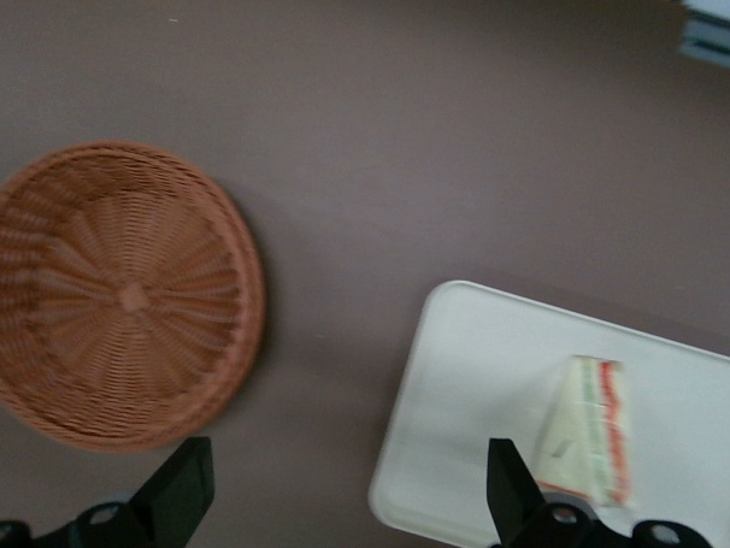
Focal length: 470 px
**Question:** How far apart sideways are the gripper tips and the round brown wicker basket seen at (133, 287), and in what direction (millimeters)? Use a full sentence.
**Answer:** The lateral move that lines the hand up with the round brown wicker basket seen at (133, 287) is 246 mm to the left.

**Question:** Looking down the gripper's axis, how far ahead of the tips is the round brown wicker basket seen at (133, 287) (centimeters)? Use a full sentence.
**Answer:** Only counting the approach direction, the round brown wicker basket seen at (133, 287) is forward of the fingertip plane by 31.6 cm.

